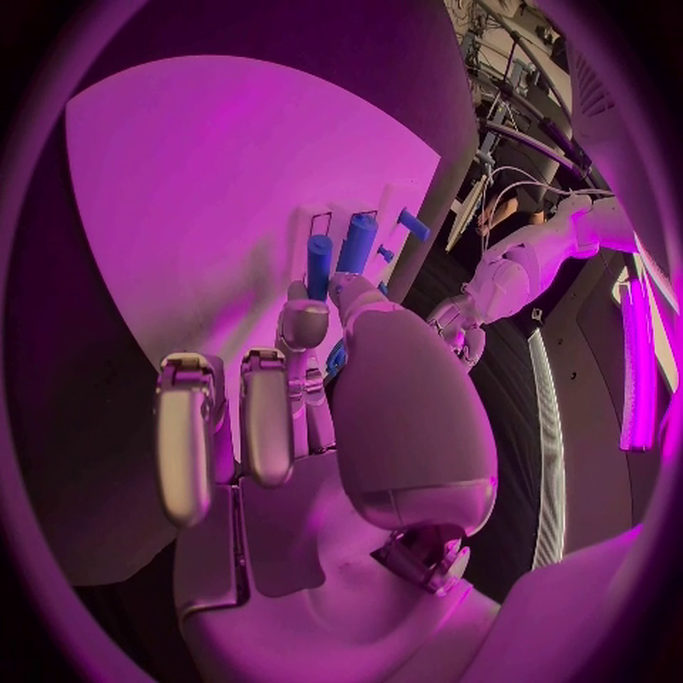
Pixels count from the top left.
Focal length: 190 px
Question: Identify whichever of the spot at (397, 164) and the spot at (390, 208) lies farther from the camera.
Answer: The spot at (390, 208).

Question: Could you figure out which of the spot at (374, 275) and the spot at (347, 219) is farther away?
Answer: The spot at (374, 275).

Question: How far off is the spot at (201, 333) from whoever took this picture?
Answer: 10.6 centimetres.

Question: Out of the spot at (185, 286) and the spot at (252, 308), which is closer in?
Answer: The spot at (185, 286).

Question: How far apart are the spot at (185, 286) and the spot at (390, 208) in real space, point to point?
Answer: 20.9 centimetres.

